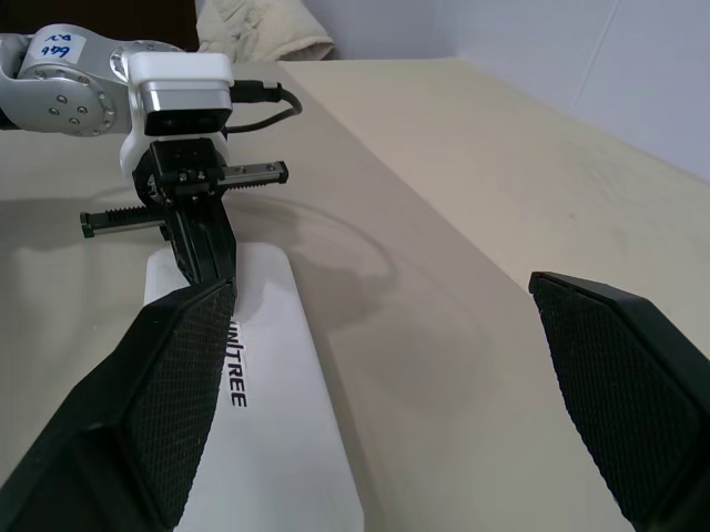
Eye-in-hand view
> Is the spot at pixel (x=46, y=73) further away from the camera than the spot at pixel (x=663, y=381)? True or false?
true
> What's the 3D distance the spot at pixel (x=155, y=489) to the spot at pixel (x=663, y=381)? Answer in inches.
2.9 inches
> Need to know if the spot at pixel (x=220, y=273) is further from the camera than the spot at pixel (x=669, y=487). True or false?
true
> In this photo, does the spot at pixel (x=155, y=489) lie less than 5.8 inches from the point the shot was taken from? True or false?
true
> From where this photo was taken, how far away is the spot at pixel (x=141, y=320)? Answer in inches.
2.9 inches
